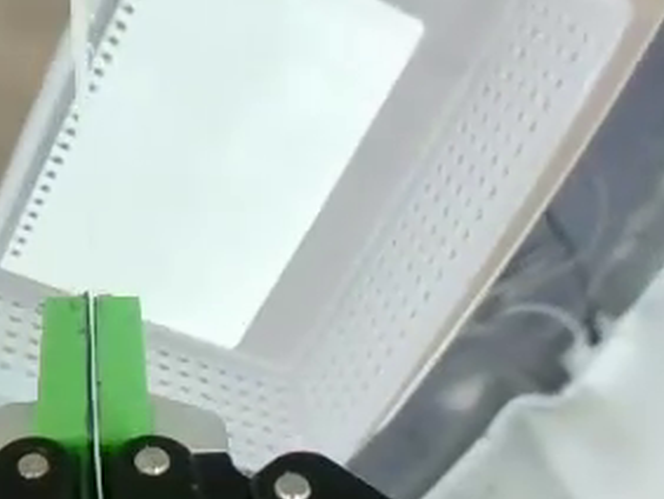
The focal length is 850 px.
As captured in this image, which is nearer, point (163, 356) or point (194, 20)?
point (194, 20)

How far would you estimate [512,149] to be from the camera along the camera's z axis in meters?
0.385

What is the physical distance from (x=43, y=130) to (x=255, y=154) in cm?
10.5

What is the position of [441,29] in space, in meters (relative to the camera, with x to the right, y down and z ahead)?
(0.056, -0.106, 0.409)

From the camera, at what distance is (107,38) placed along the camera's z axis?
37.3 centimetres

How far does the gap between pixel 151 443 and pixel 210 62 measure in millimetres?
306

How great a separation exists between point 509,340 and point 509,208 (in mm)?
1370

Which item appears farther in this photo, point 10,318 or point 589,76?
point 10,318

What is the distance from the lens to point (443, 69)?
42.0cm

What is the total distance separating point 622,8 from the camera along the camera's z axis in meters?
0.346

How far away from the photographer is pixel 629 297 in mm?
1733

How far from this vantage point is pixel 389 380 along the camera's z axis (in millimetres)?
417

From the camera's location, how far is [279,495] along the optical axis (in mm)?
102

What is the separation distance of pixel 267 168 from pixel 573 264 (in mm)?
1330

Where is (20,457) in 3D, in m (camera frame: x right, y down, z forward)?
(-0.039, 0.028, 0.103)

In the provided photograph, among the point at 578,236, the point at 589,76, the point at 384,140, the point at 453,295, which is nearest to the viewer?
the point at 589,76

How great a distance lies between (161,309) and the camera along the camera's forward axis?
0.451 meters
